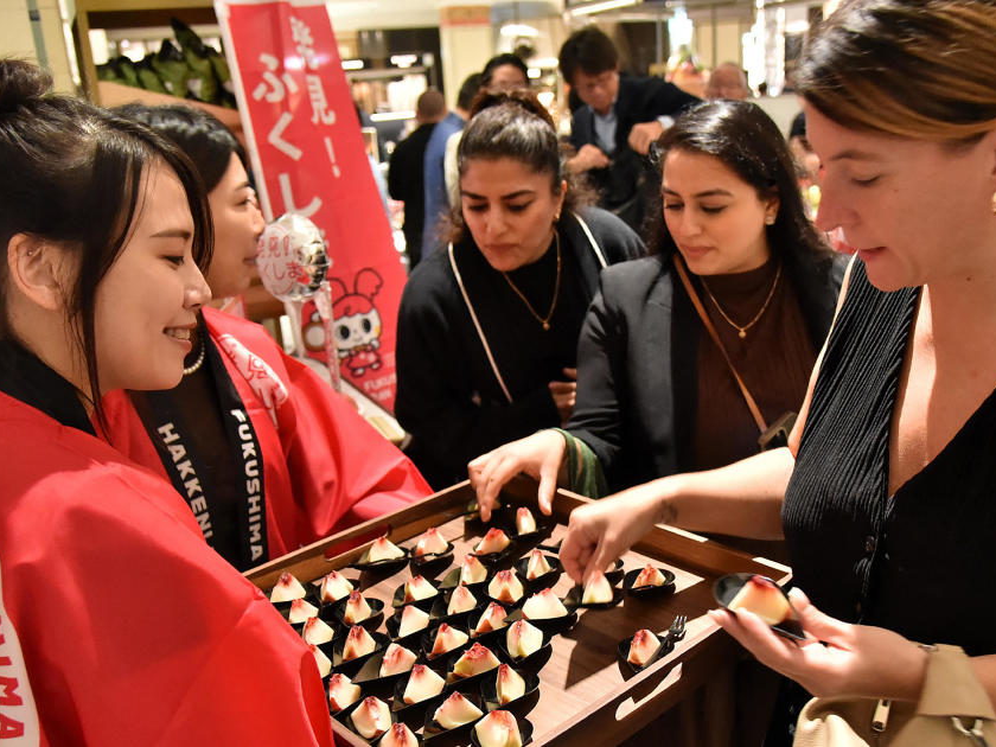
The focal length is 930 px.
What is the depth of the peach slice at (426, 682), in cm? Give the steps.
Endpoints: (405, 685), (445, 685)
Actual size ≈ 5.0 cm
Size in pixels = 445 − 405 = 40 px
Distance = focal length × actual size ÷ size in pixels = 930 × 5.0 ÷ 40 = 116.2 cm
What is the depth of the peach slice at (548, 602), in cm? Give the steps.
Endpoints: (521, 611), (568, 611)
Actual size ≈ 6.5 cm
Size in pixels = 568 − 521 = 47 px
Distance = focal length × actual size ÷ size in pixels = 930 × 6.5 ÷ 47 = 128.6 cm
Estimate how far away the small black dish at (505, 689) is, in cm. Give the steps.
Endpoints: (478, 689), (539, 689)
Actual size ≈ 7.4 cm
Size in pixels = 539 − 478 = 61 px
Distance = focal length × actual size ÷ size in pixels = 930 × 7.4 ÷ 61 = 112.8 cm
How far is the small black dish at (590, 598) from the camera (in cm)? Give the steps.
Endpoints: (565, 605), (621, 590)
Actual size ≈ 8.1 cm
Size in pixels = √((621 − 565)² + (605 − 590)²) = 58 px
Distance = focal length × actual size ÷ size in pixels = 930 × 8.1 ÷ 58 = 129.9 cm
